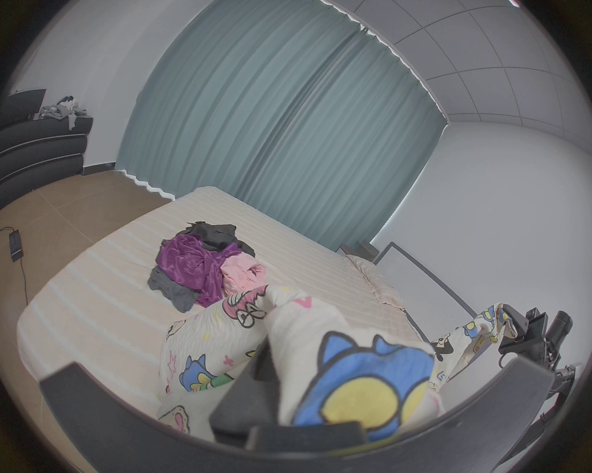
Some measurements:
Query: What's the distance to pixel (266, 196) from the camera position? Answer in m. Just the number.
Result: 1.60
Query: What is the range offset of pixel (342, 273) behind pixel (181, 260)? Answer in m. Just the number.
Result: 0.87
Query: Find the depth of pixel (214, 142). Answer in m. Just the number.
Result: 1.30
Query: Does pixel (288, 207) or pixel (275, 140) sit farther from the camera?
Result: pixel (288, 207)
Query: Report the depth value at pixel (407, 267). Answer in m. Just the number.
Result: 1.44
